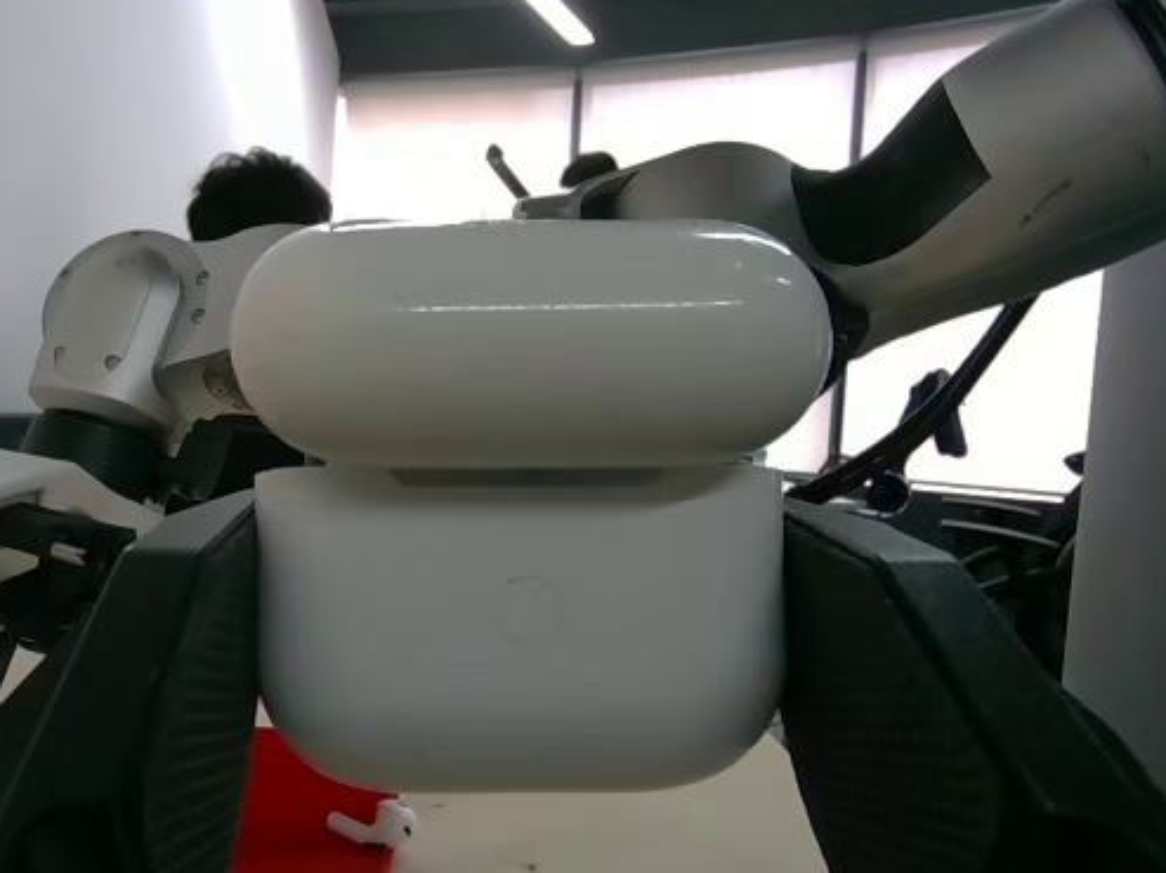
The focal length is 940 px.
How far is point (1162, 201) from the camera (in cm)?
23.1
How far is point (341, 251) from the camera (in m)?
0.08
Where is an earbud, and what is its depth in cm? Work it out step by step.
Location: (390, 829)
Edge pixels: (326, 822), (416, 822)
Size in the image = 416 - 326 = 90 px
True size: about 3.3 cm
Distance from the camera = focal length * true size / size in the image = 940 * 3.3 / 90 = 34.5 cm
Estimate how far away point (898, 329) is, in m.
0.27
